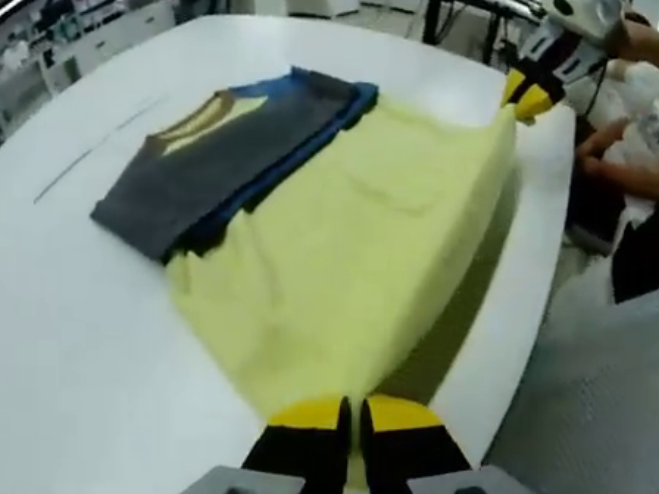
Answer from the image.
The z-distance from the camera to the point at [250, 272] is 21.9cm.
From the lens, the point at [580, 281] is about 22.9cm away.
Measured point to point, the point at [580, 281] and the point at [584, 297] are 3.5cm apart.
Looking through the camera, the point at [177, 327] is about 20.2cm away.
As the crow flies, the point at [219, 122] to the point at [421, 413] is 36.3cm.
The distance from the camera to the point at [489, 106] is 38.5cm.
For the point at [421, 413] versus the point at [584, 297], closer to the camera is the point at [421, 413].
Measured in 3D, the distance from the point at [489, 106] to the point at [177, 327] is 47.1cm.
